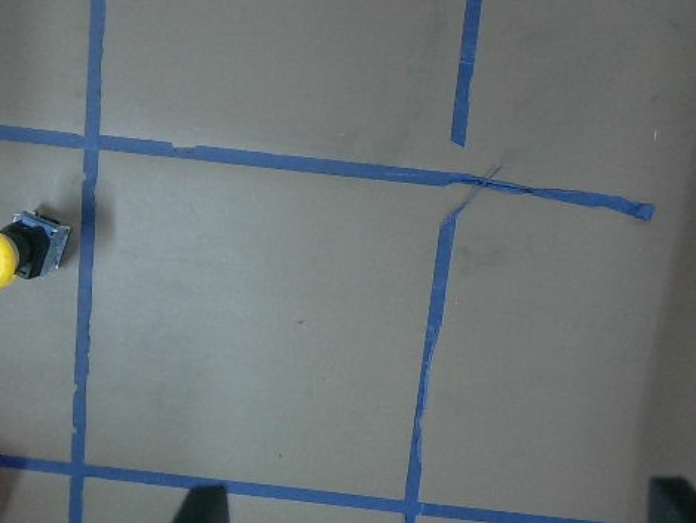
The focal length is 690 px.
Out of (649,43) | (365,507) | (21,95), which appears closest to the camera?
(649,43)

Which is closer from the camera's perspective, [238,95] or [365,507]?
[238,95]

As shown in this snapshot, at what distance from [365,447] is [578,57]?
30.0 centimetres

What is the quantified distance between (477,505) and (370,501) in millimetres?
76

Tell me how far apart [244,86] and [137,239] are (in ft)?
0.41

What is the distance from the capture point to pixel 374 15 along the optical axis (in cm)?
43.8

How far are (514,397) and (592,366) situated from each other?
0.190ft

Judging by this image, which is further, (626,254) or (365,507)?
(365,507)

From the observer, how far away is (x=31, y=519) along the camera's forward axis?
0.52m

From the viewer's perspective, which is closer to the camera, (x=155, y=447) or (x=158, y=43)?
(x=158, y=43)

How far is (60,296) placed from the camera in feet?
1.59

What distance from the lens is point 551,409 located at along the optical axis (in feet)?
1.56

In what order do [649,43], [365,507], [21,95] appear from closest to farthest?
1. [649,43]
2. [21,95]
3. [365,507]

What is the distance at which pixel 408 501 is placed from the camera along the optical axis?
0.49 metres

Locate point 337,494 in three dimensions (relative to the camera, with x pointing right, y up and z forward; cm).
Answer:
(-0.7, -16.6, 49.6)

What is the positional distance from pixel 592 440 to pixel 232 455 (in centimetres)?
25.4

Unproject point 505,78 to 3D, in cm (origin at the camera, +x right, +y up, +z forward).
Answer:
(10.2, 11.9, 43.9)

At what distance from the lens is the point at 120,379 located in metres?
0.49

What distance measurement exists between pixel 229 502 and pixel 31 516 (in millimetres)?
146

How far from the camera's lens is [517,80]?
0.44 meters

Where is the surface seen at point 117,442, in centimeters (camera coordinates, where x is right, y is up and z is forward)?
(-16.3, -12.8, 50.1)

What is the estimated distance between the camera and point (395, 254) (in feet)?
1.52

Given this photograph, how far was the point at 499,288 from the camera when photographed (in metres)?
0.46
